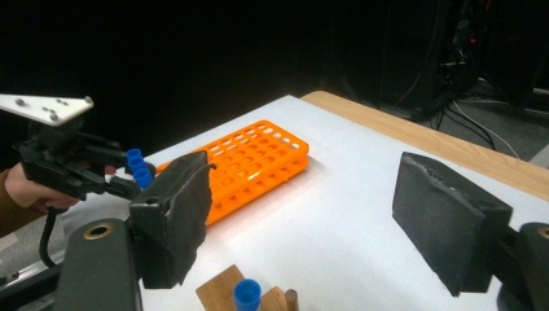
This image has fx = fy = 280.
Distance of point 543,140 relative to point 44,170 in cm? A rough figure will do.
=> ~195 centimetres
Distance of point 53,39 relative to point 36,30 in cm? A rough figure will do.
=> ~4 centimetres
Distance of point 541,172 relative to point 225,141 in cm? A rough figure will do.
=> ~47 centimetres
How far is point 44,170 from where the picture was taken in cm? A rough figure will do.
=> ~30 centimetres
